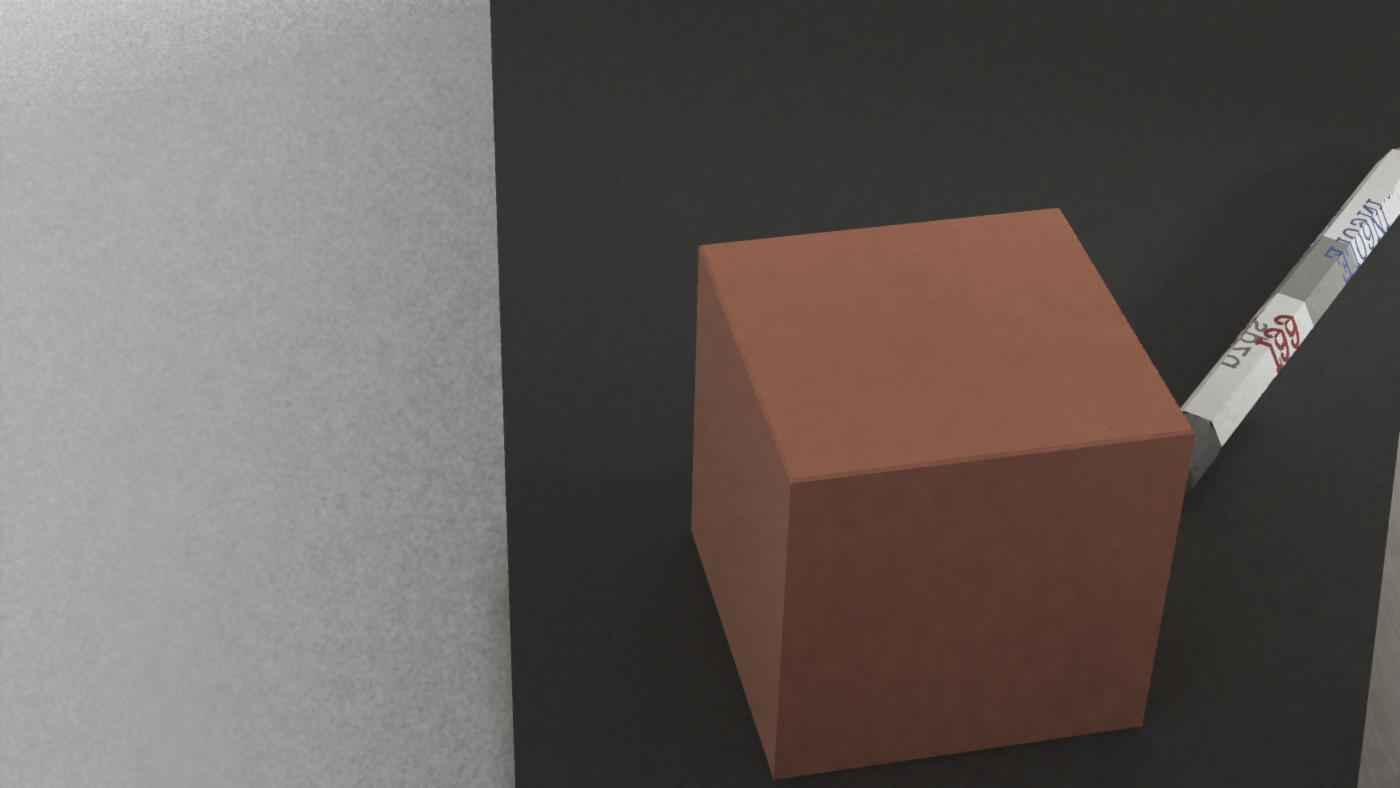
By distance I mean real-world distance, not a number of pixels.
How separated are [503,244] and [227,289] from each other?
9.48 inches

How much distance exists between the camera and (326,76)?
0.20m

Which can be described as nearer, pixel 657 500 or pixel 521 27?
pixel 657 500

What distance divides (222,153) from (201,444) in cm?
2.6

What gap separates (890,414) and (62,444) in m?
0.15

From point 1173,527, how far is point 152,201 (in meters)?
0.17

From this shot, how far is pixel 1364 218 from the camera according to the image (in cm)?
44.0

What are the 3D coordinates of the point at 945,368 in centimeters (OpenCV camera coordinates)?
(3.2, -0.3, 32.7)

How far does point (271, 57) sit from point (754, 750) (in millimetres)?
172

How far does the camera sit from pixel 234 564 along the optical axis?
0.22 m

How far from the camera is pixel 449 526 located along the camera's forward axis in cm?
24.7

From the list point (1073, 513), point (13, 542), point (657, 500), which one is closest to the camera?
point (13, 542)

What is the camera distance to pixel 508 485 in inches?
15.35

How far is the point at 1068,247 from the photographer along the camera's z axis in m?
0.35

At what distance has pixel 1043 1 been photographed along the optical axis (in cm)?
51.9

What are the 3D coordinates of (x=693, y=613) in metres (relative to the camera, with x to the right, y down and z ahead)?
(-0.001, 0.032, 0.367)

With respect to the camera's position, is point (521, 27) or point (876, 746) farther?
point (521, 27)

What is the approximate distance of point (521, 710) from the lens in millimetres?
351

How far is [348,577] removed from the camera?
23.5cm

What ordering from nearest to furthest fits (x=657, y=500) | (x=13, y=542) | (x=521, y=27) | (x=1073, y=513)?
1. (x=13, y=542)
2. (x=1073, y=513)
3. (x=657, y=500)
4. (x=521, y=27)

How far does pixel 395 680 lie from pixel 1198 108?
0.28 metres

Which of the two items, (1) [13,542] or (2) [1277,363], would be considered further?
(2) [1277,363]

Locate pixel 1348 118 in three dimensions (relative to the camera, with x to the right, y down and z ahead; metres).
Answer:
(0.126, -0.053, 0.484)
